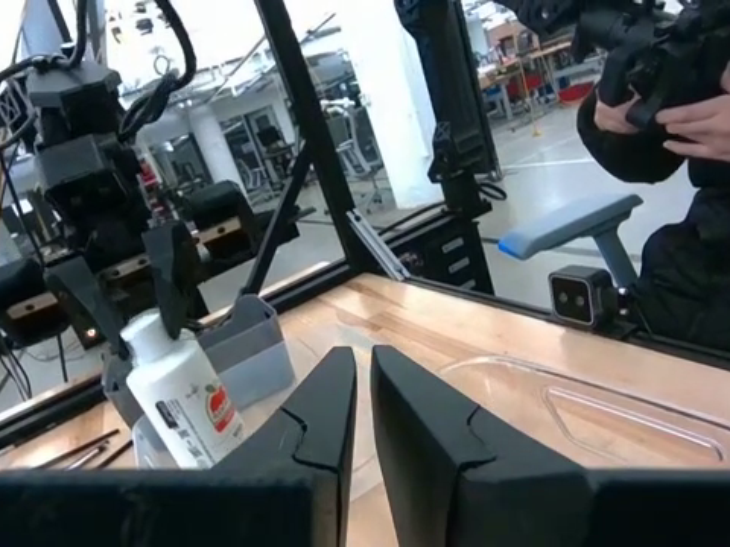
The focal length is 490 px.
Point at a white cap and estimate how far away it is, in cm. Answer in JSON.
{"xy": [149, 341], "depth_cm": 30.4}
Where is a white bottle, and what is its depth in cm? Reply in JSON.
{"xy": [172, 379], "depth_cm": 30.8}
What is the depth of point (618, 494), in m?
0.035
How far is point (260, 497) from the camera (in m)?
0.035
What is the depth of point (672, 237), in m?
0.699
